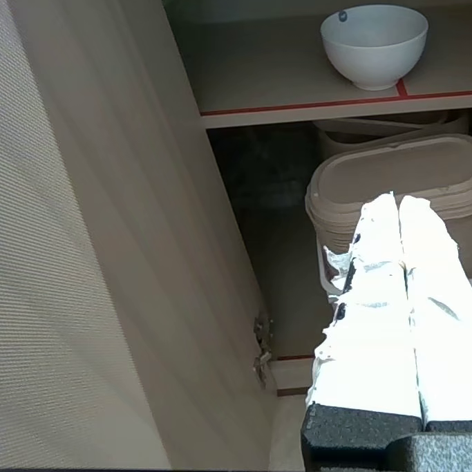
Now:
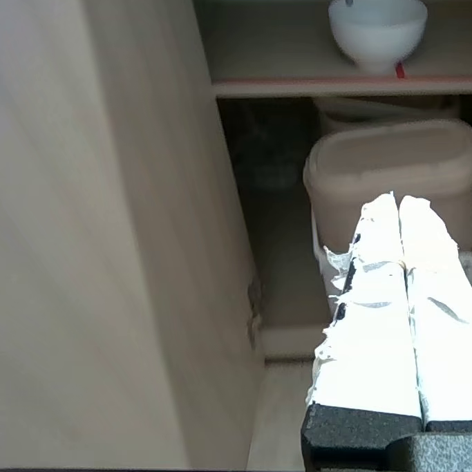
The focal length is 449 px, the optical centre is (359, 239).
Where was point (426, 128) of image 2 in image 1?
[432, 146]
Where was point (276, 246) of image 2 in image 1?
[284, 270]
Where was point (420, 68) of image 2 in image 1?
[423, 85]
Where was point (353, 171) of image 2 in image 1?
[357, 198]
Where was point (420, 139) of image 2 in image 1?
[427, 158]
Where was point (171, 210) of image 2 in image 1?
[160, 264]
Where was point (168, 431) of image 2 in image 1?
out of view
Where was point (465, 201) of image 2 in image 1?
out of view
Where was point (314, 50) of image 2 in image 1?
[309, 72]
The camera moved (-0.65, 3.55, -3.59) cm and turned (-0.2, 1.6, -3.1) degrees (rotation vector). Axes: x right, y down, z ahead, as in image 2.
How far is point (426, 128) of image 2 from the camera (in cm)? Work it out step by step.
Match in image 1: (432, 146)
Lens distortion: small
With the camera's turn undone = (432, 146) rotated by (0.2, -1.6, 3.1) degrees = (424, 148)
Disparity in y = 148 − 128 = 20 px
Pixels from centre = 148 − 239 = -91 px
Depth = (focal length × move down − pixels from centre × move ahead) / disparity = (449 × 3.55 − (-91) × (-3.59)) / 20 = (1593.95 − 326.69) / 20 = 1267.26 / 20 = 63.4 cm
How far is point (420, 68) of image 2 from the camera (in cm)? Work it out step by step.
Match in image 1: (423, 85)
Lens distortion: small
With the camera's turn undone = (423, 85) rotated by (0.2, -1.6, 3.1) degrees = (419, 87)
Disparity in y = 87 − 68 = 19 px
Pixels from centre = 87 − 239 = -152 px
Depth = (focal length × move down − pixels from centre × move ahead) / disparity = (449 × 3.55 − (-152) × (-3.59)) / 19 = (1593.95 − 545.68) / 19 = 1048.27 / 19 = 55.2 cm
